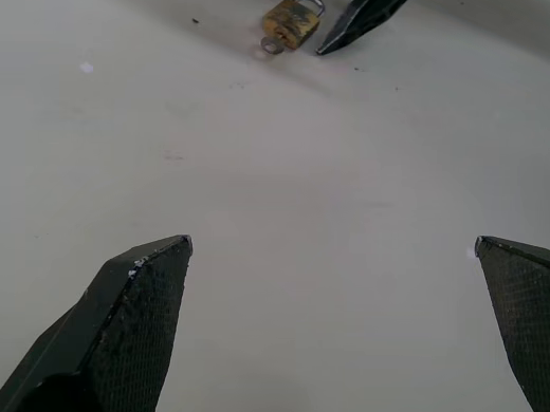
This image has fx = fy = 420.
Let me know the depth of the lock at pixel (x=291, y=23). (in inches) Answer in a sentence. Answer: From the lens, the lock at pixel (x=291, y=23) is about 8.4 inches away.
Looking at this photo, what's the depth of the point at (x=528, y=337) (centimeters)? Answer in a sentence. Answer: The distance from the camera to the point at (x=528, y=337) is 7.6 centimeters.
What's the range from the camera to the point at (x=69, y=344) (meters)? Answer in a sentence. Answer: In camera coordinates, the point at (x=69, y=344) has a depth of 0.060 meters.
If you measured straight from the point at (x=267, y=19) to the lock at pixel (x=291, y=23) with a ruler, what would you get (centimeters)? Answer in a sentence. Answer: The vector from the point at (x=267, y=19) to the lock at pixel (x=291, y=23) has a length of 1.3 centimeters.
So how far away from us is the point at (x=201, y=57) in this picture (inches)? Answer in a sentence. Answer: The distance from the camera to the point at (x=201, y=57) is 8.1 inches.
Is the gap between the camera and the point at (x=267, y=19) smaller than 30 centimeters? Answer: yes
